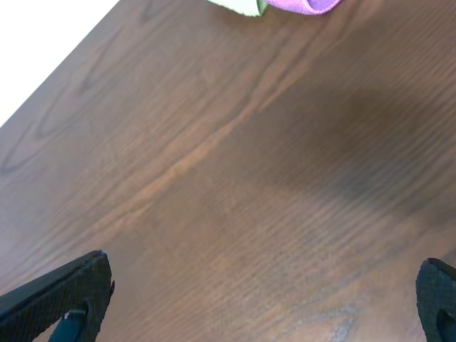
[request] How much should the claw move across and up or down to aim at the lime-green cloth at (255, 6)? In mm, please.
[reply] left: 8 mm / up: 85 mm
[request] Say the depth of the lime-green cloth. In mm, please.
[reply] 314 mm
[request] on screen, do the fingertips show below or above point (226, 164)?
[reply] below
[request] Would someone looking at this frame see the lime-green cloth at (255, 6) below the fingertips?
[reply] no
